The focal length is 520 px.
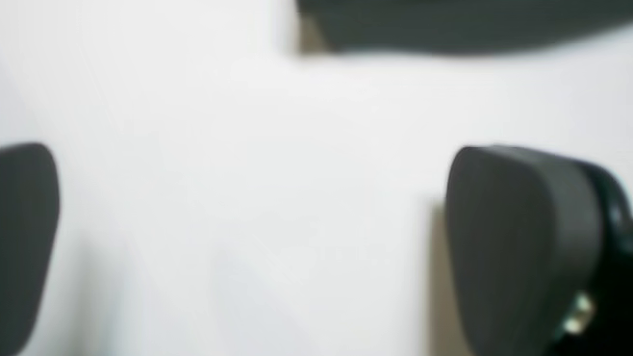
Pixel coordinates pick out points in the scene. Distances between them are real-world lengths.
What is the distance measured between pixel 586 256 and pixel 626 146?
0.078m

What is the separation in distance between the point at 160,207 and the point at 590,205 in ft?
0.403

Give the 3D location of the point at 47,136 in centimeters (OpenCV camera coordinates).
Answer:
(-8.9, -1.4, 16.5)

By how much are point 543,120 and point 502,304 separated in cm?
7.2

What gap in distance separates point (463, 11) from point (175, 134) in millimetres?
85

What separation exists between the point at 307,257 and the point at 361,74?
2.09 inches

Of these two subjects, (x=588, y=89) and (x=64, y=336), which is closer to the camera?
(x=588, y=89)

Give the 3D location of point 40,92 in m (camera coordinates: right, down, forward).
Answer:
(-0.090, -0.028, 0.164)

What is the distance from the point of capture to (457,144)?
0.457 feet

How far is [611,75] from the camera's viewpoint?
0.131 meters

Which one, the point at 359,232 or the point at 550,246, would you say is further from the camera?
the point at 359,232

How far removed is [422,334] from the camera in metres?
0.147

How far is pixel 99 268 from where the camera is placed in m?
0.167

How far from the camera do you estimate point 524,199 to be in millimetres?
74

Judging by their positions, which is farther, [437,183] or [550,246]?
[437,183]

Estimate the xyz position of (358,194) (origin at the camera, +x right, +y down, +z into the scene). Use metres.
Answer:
(0.011, 0.005, 0.146)

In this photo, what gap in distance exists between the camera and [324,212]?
0.149 meters

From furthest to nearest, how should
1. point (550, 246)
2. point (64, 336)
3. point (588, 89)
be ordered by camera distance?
1. point (64, 336)
2. point (588, 89)
3. point (550, 246)

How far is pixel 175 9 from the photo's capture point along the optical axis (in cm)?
15.1

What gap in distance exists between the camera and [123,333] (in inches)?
6.60

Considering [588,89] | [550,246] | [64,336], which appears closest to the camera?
[550,246]

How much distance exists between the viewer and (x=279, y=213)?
152mm

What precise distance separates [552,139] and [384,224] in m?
0.046
